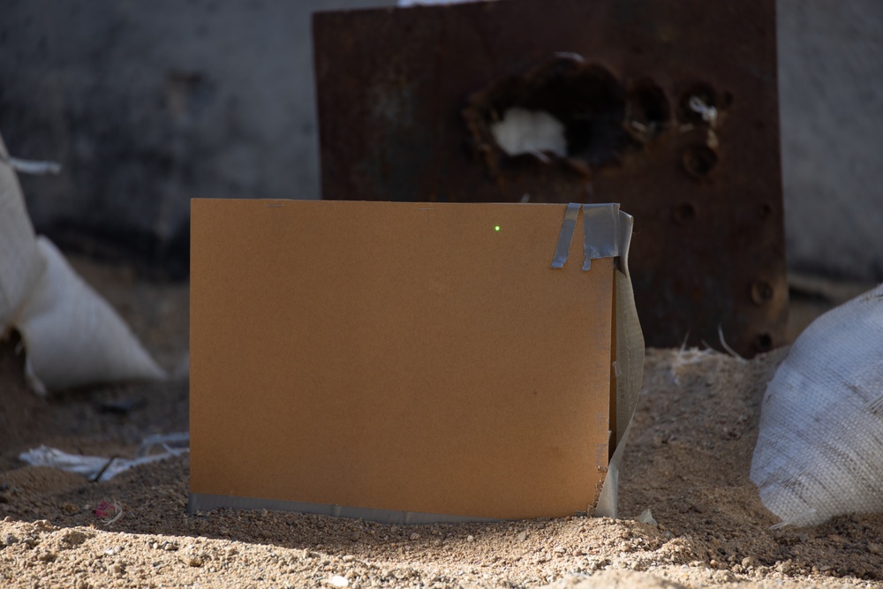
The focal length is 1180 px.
Prompt: How do the silver duct tape near (322, 509) and the plastic debris on ground compare, which is closer to the camera?
Response: the silver duct tape

Prompt: Who's closer to the camera, the white sandbag near (75, 333) or the point at (403, 401)?
Response: the point at (403, 401)

Prompt: What is the true 3D distance from the silver duct tape near (322, 509) to the plastic debris on ground near (109, 464)? Use millimetres. No need to be exact. Write numbers in words.
Response: three hundred twenty-eight millimetres

